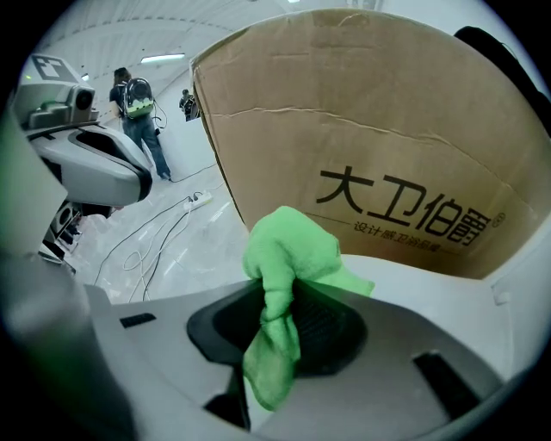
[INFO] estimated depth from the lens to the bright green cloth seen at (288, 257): 9.7 centimeters
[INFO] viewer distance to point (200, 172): 128.6 centimeters
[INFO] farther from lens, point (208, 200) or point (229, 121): Point (208, 200)
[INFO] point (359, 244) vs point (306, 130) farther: Point (359, 244)
